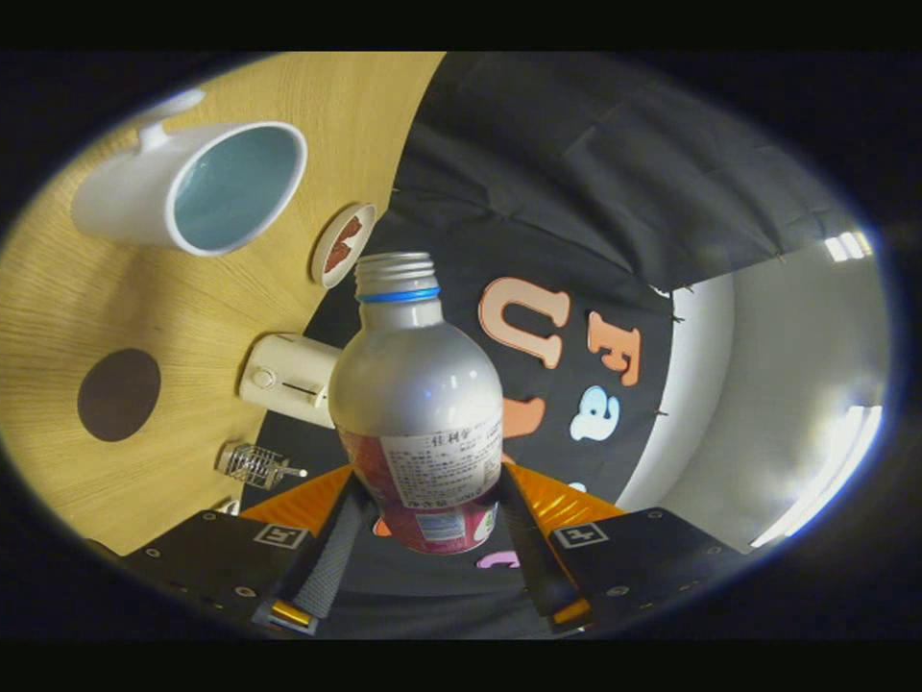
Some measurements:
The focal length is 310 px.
Prompt: If the gripper picked up the white cup, would it bring it closer to the camera or farther from the camera to place it at the bottle?
a) closer b) farther
Response: a) closer

Prompt: if the fingers only open to 0.03 metres, is the bottle narrow enough for them?
a) No b) Yes
Response: a) No

Prompt: In this image, would the white cup be right or left of the bottle?
a) left b) right
Response: a) left

Prompt: On the screen, to get to the bottle, which vertical direction does the white cup need to take?
a) up b) down
Response: b) down

